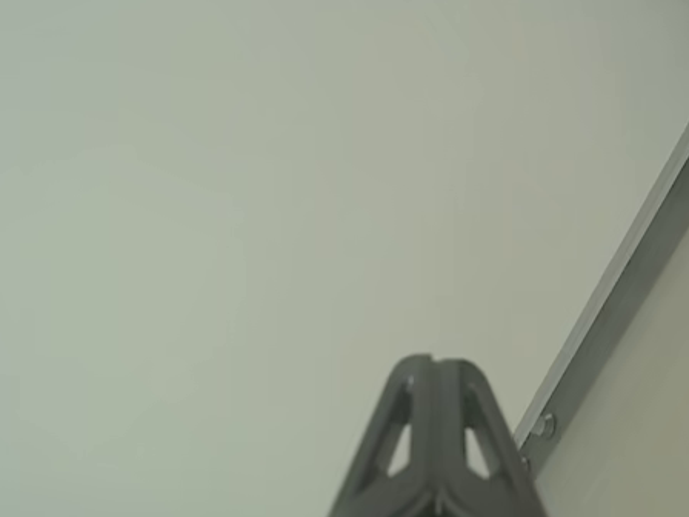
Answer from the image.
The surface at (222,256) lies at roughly 835 mm from the camera.
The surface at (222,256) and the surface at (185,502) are 375 mm apart.
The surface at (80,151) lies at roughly 780 mm from the camera.
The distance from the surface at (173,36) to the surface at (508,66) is 320 mm.
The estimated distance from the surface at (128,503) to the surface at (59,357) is 241 mm.
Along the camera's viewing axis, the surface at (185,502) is 1001 mm out.
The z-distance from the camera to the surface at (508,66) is 746 mm.
